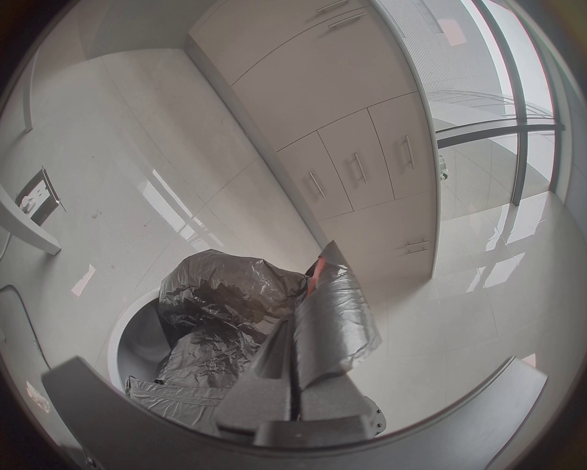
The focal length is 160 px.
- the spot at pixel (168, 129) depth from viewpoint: 38.3 cm
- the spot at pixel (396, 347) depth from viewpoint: 79.9 cm
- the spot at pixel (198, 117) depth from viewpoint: 48.8 cm
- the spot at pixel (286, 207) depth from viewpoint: 89.3 cm
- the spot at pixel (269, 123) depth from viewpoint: 61.1 cm
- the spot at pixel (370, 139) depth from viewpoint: 54.8 cm
